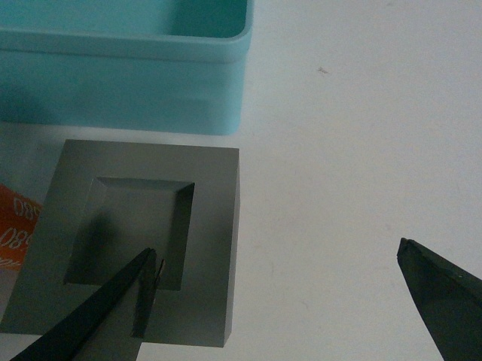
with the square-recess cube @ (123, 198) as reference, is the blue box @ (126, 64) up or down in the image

Up.

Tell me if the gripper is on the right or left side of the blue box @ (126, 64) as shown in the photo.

Right.

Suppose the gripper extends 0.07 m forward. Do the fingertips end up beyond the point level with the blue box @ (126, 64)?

No.

